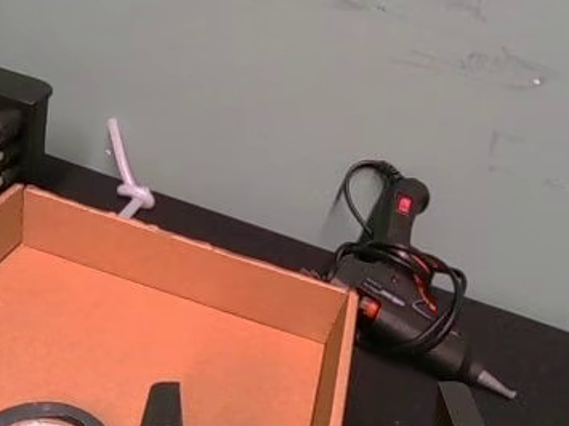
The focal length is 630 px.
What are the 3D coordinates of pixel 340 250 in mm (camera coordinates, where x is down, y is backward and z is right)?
(22, -373, 33)

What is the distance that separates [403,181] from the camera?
397 mm

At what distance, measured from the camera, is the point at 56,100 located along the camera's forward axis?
1.478 ft

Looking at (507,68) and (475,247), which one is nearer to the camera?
(507,68)

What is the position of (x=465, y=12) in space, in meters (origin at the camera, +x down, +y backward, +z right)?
(-0.116, -0.361, 0.104)

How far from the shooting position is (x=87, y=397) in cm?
28.8

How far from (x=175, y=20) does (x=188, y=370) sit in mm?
221

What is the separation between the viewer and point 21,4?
1.392 feet

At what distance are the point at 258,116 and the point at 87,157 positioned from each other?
0.455 feet

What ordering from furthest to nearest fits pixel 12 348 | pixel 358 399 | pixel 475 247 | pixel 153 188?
pixel 153 188, pixel 475 247, pixel 358 399, pixel 12 348

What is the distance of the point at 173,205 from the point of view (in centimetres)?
44.3

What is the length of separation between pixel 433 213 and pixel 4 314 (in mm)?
268

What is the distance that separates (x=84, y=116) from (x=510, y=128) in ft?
0.949

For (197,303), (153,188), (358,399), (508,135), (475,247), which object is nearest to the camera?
(358,399)

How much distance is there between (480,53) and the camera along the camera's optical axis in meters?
0.370

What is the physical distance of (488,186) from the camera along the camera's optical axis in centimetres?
40.5

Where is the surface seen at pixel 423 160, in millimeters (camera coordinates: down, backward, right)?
(-34, -408, 90)

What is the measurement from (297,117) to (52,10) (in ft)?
0.589

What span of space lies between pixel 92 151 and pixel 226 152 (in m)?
0.104

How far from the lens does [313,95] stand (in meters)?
0.403

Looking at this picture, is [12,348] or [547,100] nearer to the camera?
[12,348]

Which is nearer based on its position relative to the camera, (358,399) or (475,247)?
(358,399)

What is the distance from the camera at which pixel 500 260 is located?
42.7 centimetres
